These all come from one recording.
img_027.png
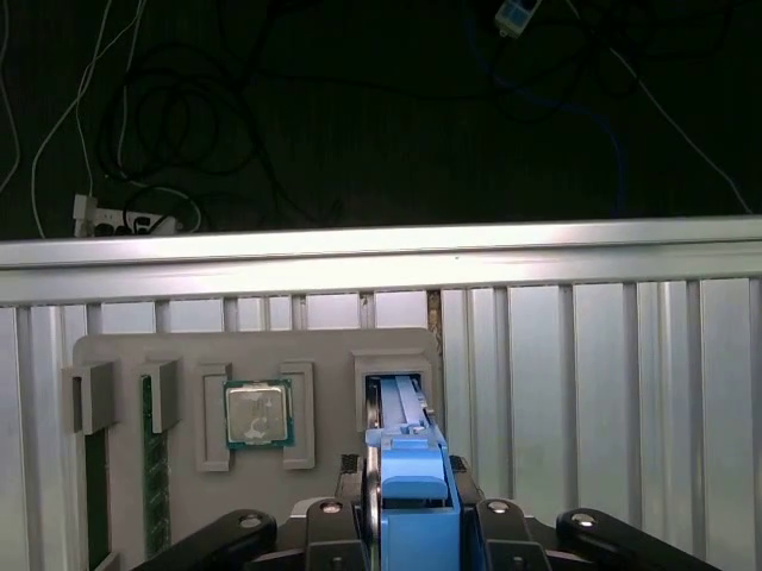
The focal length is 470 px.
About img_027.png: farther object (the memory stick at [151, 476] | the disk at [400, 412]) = memory stick
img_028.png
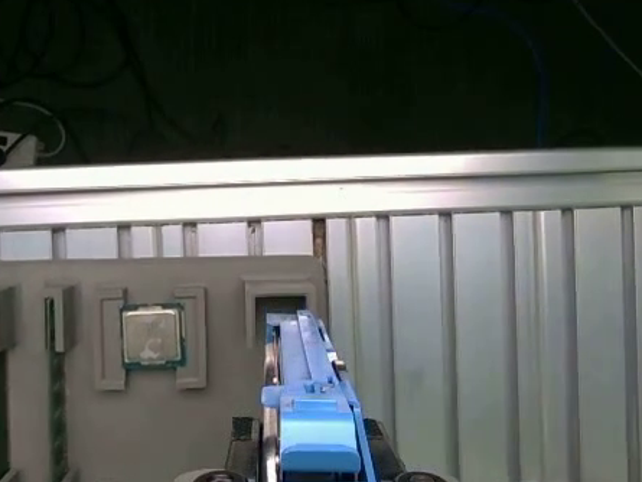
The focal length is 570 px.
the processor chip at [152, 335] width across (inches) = 1.4
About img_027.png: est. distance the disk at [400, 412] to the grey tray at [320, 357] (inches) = 4.0
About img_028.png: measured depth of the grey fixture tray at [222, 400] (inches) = 13.4
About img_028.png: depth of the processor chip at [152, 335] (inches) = 12.9
